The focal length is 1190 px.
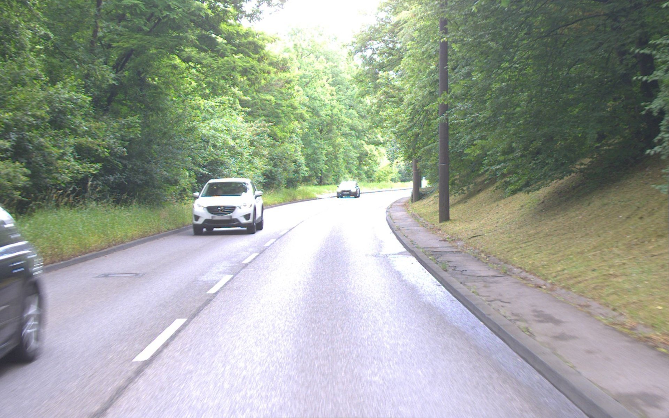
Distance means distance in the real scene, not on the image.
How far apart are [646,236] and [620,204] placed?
16.5ft

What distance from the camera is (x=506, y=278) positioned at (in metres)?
17.2

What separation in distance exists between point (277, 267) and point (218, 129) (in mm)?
31649

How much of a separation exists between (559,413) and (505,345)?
3.25 metres

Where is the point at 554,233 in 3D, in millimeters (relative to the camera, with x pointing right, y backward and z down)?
(4268, -22907, 540)

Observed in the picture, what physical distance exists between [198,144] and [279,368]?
35941 millimetres

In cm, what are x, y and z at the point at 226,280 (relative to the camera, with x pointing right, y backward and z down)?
(-164, -1856, 117)

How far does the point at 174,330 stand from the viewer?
12342 mm

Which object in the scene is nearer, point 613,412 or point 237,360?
point 613,412

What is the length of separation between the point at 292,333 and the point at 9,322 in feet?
12.2

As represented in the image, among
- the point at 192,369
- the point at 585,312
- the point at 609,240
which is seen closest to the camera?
the point at 192,369

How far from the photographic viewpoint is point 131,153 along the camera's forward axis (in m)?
34.2

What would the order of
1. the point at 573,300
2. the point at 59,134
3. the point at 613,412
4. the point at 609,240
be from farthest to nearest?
the point at 59,134 > the point at 609,240 > the point at 573,300 > the point at 613,412

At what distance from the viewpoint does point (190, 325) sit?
42.1ft

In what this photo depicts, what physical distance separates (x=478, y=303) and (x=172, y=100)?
93.7 ft

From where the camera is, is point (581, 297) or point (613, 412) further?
point (581, 297)

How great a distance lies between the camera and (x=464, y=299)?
15.5 meters

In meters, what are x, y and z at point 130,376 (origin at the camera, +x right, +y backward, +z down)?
(-1.59, -9.40, 1.34)

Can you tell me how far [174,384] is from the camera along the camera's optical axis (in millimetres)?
9108

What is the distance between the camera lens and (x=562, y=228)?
2307cm

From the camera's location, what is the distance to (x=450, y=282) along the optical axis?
57.8 ft

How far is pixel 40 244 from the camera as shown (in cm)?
1076

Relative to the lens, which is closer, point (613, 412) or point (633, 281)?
point (613, 412)
